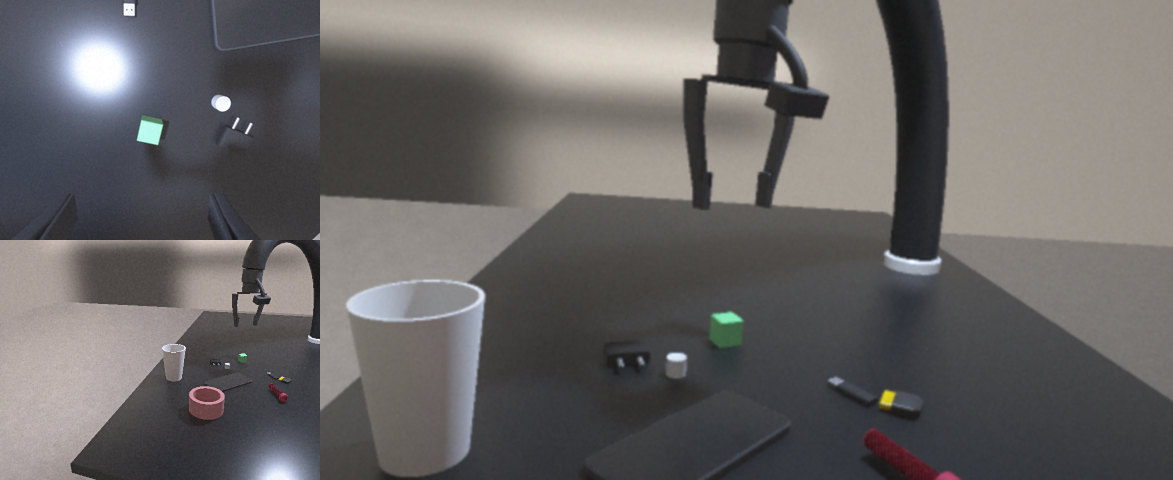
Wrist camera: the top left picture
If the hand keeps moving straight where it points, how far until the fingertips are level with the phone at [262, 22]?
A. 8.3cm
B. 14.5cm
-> B
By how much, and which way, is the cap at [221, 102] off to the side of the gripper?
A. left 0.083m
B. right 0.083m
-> B
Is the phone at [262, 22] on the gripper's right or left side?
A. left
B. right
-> B
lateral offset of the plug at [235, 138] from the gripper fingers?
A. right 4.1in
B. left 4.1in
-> A
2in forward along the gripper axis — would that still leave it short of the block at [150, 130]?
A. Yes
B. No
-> A
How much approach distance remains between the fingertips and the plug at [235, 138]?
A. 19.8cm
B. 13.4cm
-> B
